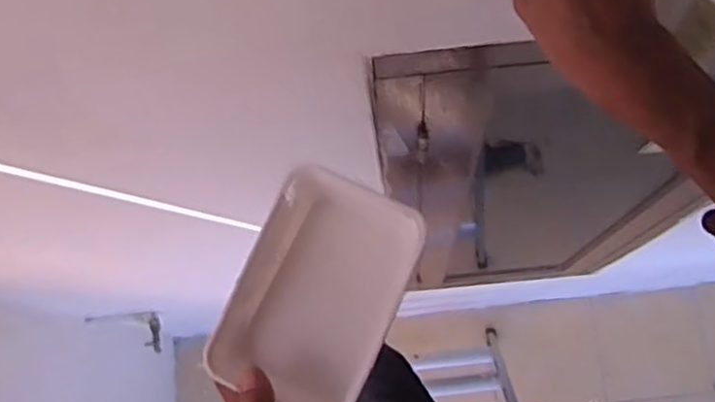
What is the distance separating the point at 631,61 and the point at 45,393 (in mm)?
1801

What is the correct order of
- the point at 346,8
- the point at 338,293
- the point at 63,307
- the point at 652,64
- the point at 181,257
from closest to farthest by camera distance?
the point at 652,64, the point at 338,293, the point at 346,8, the point at 63,307, the point at 181,257

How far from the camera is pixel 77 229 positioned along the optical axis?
1874 mm

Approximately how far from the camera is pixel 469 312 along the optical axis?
109.15 inches

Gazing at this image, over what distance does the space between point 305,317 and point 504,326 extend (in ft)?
7.805

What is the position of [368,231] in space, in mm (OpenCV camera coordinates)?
(9, 23, 521)

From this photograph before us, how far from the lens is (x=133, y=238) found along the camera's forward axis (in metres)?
1.972

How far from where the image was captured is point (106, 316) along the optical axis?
1952 mm

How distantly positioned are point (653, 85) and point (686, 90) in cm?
1.9

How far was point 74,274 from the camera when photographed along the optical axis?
74.07 inches

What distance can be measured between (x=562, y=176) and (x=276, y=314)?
7.494 ft

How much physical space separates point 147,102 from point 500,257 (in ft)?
7.299

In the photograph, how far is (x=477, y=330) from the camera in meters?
2.761

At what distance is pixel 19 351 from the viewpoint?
176.3 centimetres

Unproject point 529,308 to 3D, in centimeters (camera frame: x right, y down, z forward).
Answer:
(68.8, 42.8, 271.7)

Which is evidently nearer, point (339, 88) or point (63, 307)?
point (339, 88)

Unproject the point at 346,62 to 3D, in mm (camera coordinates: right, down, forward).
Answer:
(-11, -137, 699)

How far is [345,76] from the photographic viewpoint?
0.707m

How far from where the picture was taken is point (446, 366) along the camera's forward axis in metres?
2.332

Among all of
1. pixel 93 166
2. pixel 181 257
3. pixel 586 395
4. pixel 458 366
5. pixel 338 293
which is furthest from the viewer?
pixel 586 395

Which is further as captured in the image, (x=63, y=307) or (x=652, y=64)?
(x=63, y=307)

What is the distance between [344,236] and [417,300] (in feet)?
7.350

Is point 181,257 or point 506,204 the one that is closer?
point 181,257
